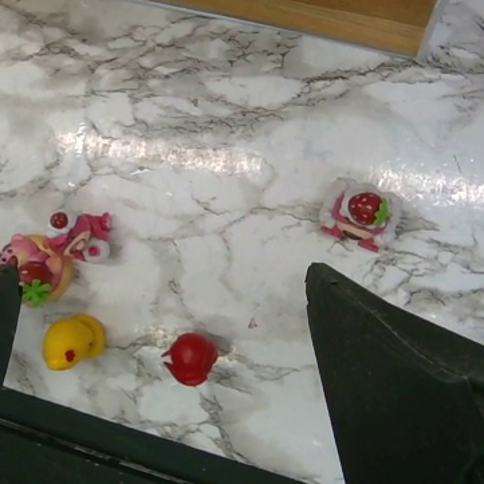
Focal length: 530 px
**Is the small red round toy near (x=192, y=353) beyond where the jaws end up after a 4.9cm advance along their pointing direction? Return a boolean.**
True

**What's the forward offset of the small yellow toy near (x=75, y=337) from the fingertips along the tool axis?**
10.3cm in the pointing direction.

**Sideways move to line up with the small yellow toy near (x=75, y=337), please.**
Roughly 7.5cm to the left.

